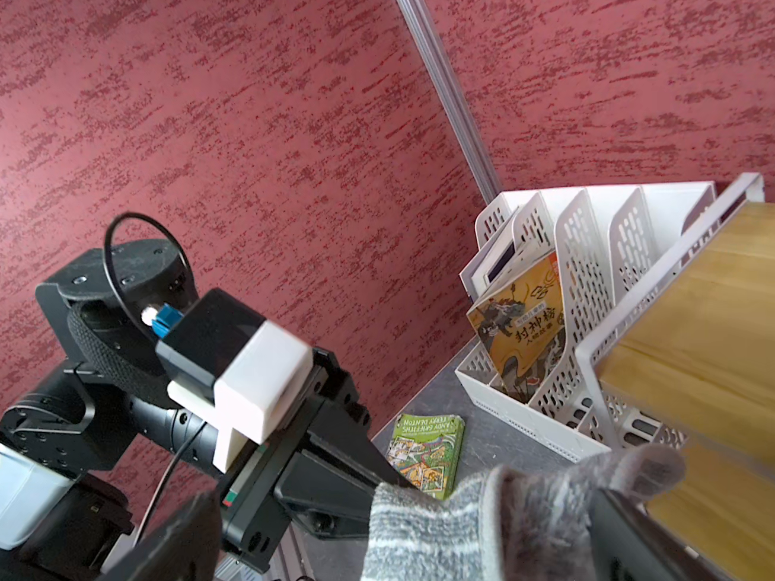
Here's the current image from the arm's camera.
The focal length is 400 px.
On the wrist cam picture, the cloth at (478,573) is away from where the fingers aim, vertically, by 5.5 cm down.
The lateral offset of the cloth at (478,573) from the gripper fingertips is 2.7 cm to the right.
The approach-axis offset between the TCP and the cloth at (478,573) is 1.9 cm.
